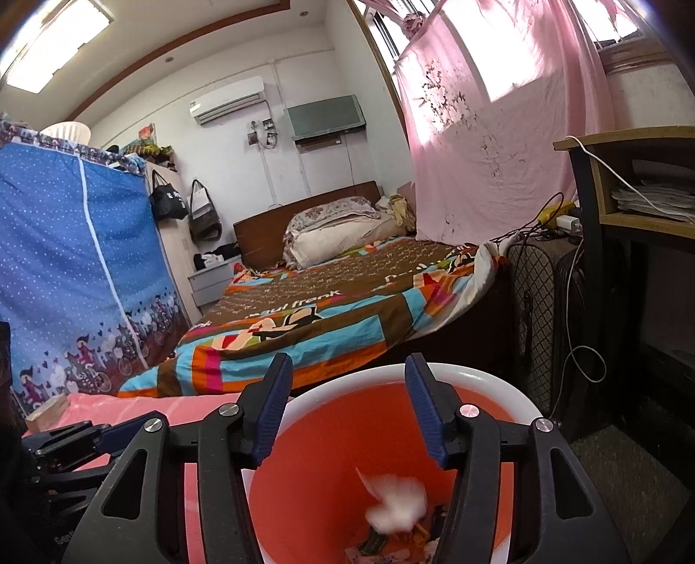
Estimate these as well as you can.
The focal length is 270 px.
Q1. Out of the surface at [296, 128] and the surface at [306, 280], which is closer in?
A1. surface at [306, 280]

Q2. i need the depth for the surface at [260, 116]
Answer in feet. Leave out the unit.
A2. 7.3

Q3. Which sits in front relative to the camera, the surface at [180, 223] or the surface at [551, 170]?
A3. surface at [551, 170]

